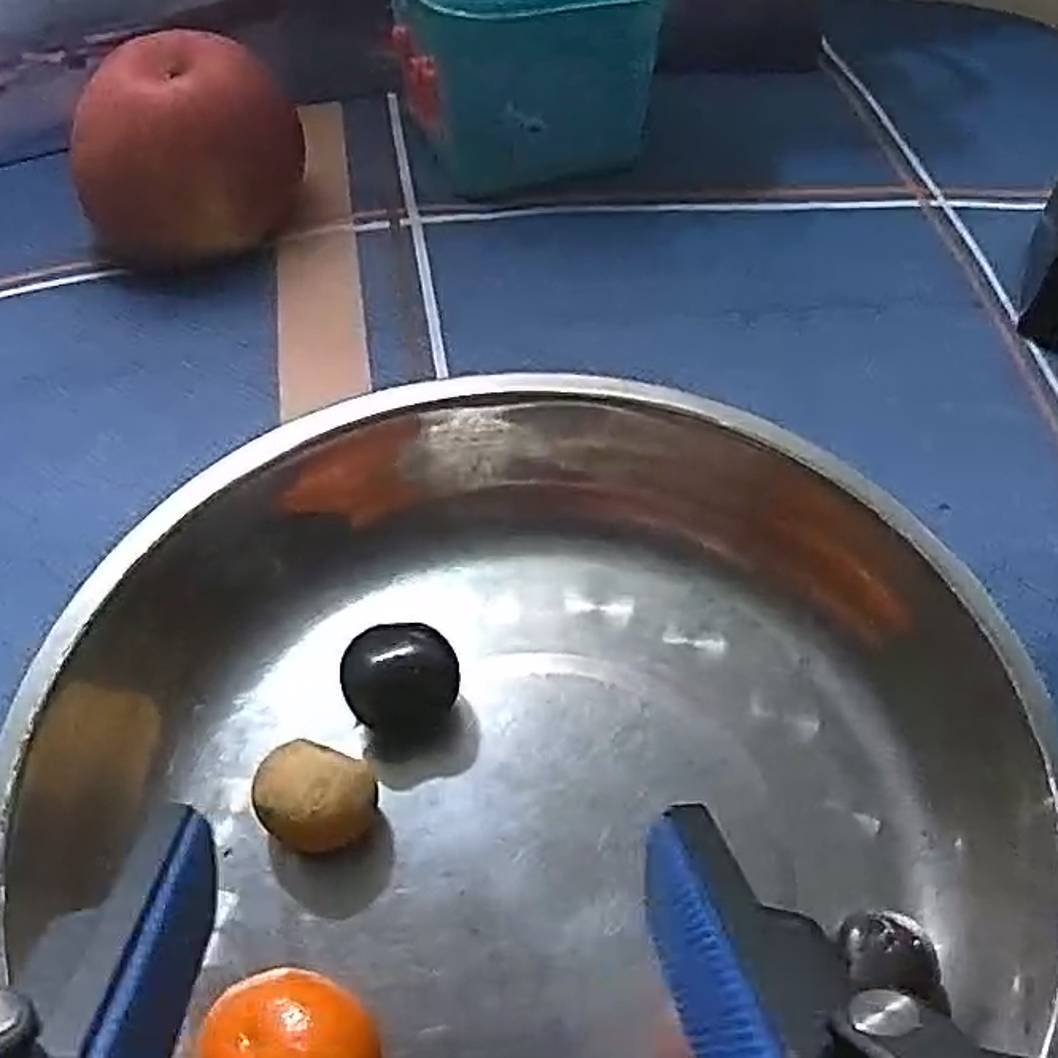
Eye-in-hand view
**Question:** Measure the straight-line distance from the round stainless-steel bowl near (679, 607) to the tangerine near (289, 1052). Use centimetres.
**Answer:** The distance is about 13.6 centimetres.

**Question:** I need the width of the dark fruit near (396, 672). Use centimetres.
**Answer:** Roughly 2.6 centimetres.

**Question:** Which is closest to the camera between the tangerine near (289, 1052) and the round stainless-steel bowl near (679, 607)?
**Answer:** That would be the tangerine.

